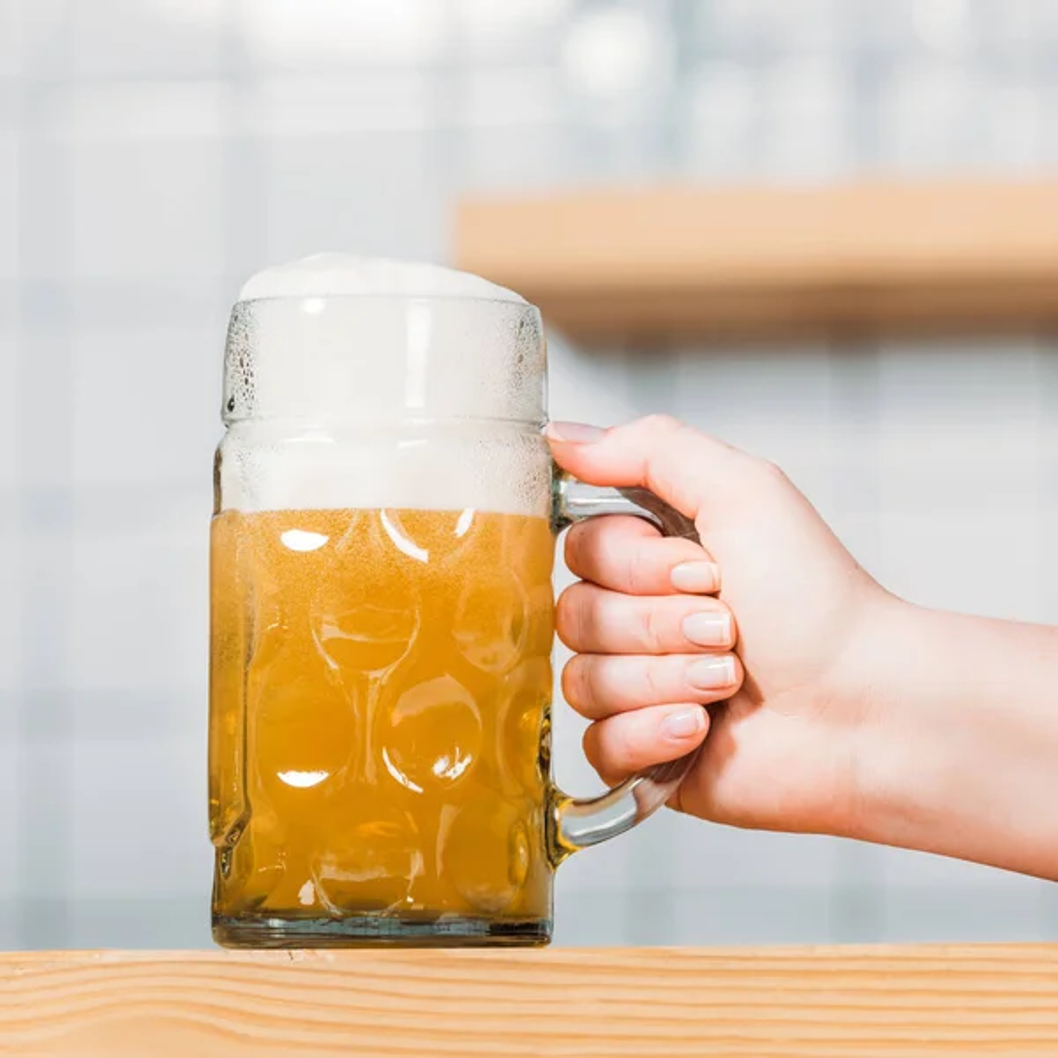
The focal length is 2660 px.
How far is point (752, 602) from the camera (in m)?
0.864
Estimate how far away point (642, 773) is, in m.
0.817
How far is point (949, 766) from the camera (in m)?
0.906
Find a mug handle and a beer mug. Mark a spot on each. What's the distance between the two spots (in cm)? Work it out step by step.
Mug handle: pixel (646, 782), depth ≈ 81.7 cm
Beer mug: pixel (390, 614), depth ≈ 76.6 cm
Offset in the image plane ≈ 9.3 cm
Depth offset = 81.7 - 76.6 = 5.1 cm
Straight-line distance = √(offset in the image plane² + depth offset²) = √(9.3² + 5.1²) = 10.6 cm
